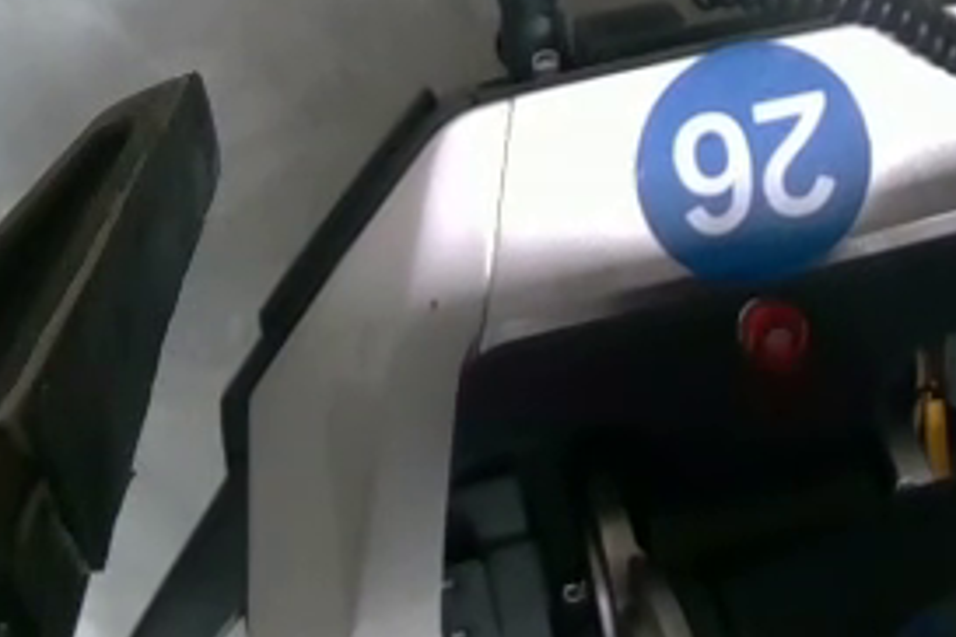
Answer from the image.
Q1. Can I get the width of the round blue sticker?
A1. Close to 97 millimetres.

Q2. i need the depth for the round blue sticker
A2. 455 millimetres.

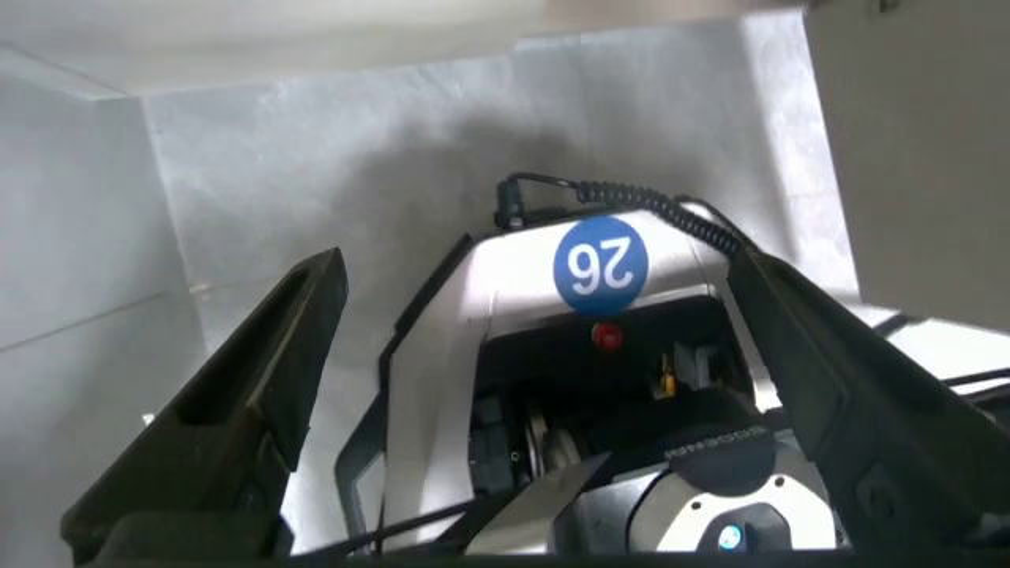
Q3. i need the depth for the round blue sticker at column 602, row 257
A3. 501 millimetres.

